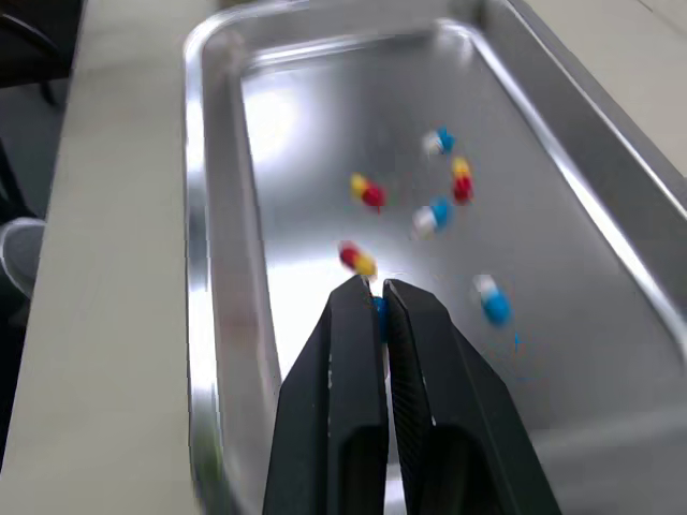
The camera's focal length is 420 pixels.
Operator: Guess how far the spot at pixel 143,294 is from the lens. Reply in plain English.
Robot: Estimated at 18.9 centimetres.
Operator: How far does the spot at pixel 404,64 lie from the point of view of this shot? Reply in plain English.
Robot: Its depth is about 26.4 centimetres.
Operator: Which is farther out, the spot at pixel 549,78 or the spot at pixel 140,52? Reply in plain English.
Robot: The spot at pixel 140,52 is farther.
